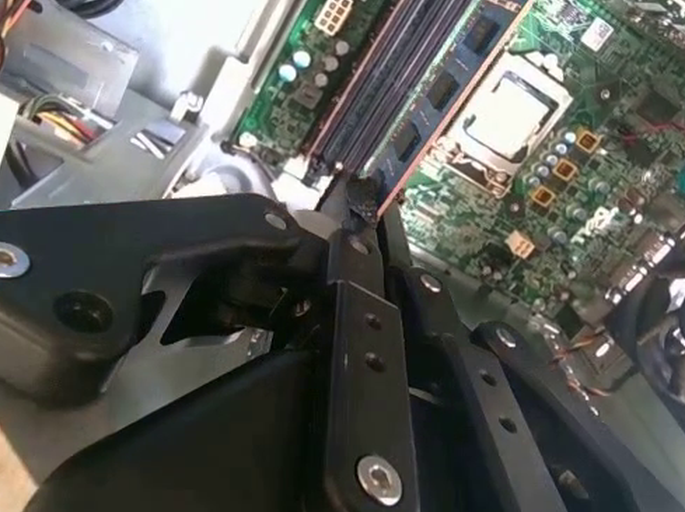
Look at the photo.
Say how far the spot at (593, 463) is from the ram near (454, 67). Reply in plain English.
It's about 10.0 cm.

Judging from the image, how far is the spot at (527, 497) from the spot at (301, 350)? Reply in plain English.
Looks like 3.9 cm.

Estimate the real-world distance between the spot at (580, 258) and the spot at (321, 91). Reply in plain English.
Around 18.4 cm.

Which of the ram near (454, 67) and the spot at (301, 350) is the camera farther from? Reply in plain English.
Farther: the ram near (454, 67)

Relative to the camera, is the spot at (580, 258) nearer than the spot at (554, 87)? Reply YES or NO.
NO.

